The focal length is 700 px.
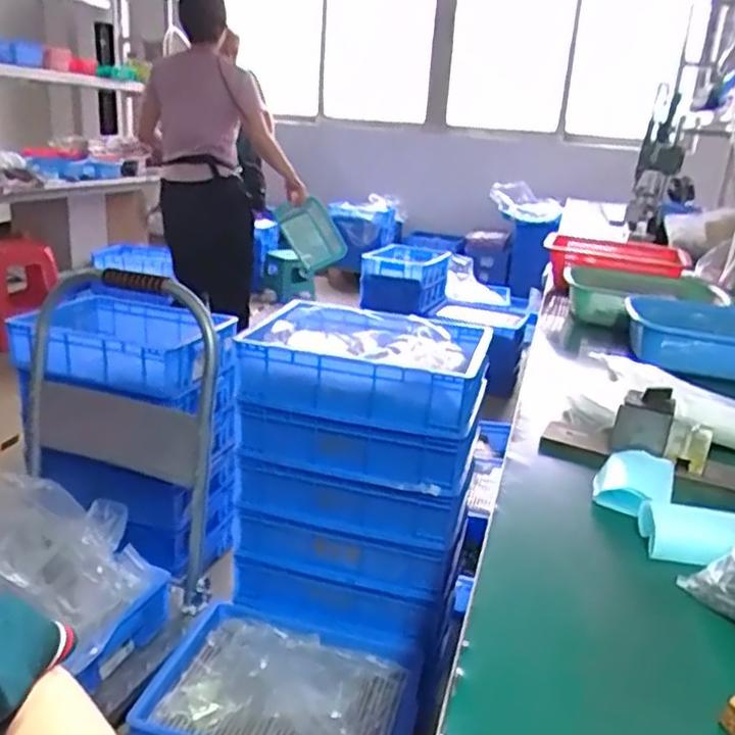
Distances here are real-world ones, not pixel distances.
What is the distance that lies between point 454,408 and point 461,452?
0.081m

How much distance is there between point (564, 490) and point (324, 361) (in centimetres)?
50.6

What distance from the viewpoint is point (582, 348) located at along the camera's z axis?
128.3 cm

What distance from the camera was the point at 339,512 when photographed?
1.176 meters

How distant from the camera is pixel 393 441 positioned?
1.112 metres

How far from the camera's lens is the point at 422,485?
112.4 centimetres

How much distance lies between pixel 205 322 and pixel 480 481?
1.005 meters

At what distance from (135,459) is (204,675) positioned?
415 mm

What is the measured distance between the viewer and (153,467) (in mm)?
1314

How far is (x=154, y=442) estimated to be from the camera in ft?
4.280

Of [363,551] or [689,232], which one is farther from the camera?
[689,232]

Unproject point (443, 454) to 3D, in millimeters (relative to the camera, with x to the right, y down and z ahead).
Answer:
(121, 139, 1107)

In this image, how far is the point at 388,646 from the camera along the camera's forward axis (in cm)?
123.3

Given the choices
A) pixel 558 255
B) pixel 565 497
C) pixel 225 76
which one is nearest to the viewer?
pixel 565 497

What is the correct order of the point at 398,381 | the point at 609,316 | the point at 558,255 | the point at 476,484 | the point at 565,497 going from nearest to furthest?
the point at 565,497 → the point at 398,381 → the point at 609,316 → the point at 558,255 → the point at 476,484

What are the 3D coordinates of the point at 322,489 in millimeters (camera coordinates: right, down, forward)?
(-77, 206, 1176)

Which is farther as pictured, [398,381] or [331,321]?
[331,321]

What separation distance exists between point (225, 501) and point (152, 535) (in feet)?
0.884

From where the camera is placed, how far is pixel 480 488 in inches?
75.48

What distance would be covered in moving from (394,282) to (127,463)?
181.4cm

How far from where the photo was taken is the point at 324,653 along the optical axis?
47.33 inches

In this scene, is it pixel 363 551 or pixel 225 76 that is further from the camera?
pixel 225 76

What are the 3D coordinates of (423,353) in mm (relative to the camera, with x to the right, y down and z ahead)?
(94, -23, 1170)
